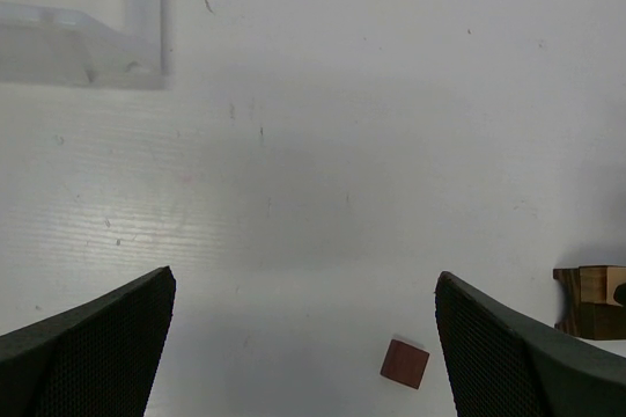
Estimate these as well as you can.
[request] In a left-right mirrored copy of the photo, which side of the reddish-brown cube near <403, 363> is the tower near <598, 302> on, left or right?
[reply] Left.
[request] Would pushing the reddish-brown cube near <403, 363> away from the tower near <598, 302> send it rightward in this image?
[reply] No.
